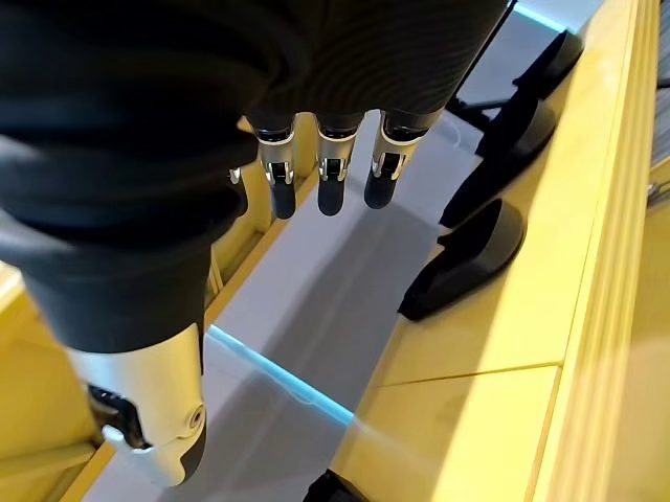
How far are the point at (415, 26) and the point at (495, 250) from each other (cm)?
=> ~39.6 centimeters.
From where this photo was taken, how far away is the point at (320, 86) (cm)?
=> ~8.0 centimeters.
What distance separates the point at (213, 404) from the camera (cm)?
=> ~94.2 centimeters.
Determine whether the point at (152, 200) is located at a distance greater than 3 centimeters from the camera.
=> Yes.
